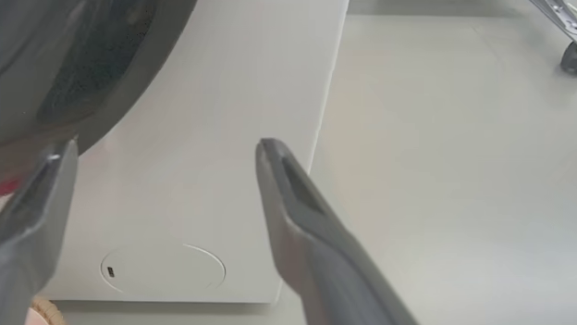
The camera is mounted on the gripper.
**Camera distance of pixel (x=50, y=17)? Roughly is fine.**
Looks like 20 centimetres.

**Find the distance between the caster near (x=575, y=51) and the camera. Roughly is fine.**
That's 84 centimetres.

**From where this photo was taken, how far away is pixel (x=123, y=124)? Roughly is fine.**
The camera is 28 centimetres from pixel (x=123, y=124).

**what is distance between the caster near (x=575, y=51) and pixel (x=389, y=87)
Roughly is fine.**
It comes to 31 centimetres.

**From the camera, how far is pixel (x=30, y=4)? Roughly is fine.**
Close to 20 centimetres.

